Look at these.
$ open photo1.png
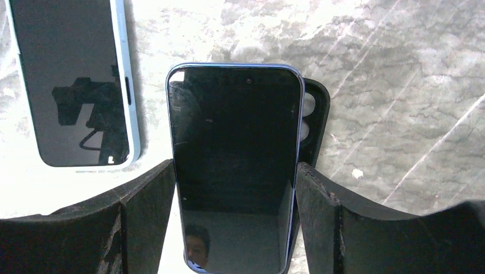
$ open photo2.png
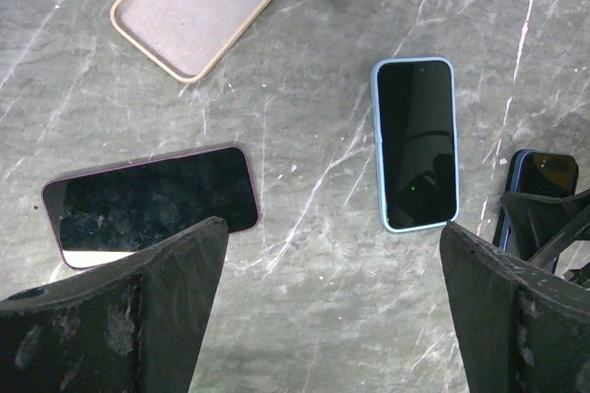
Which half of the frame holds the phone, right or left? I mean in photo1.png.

Left

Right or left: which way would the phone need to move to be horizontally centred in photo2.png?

Left

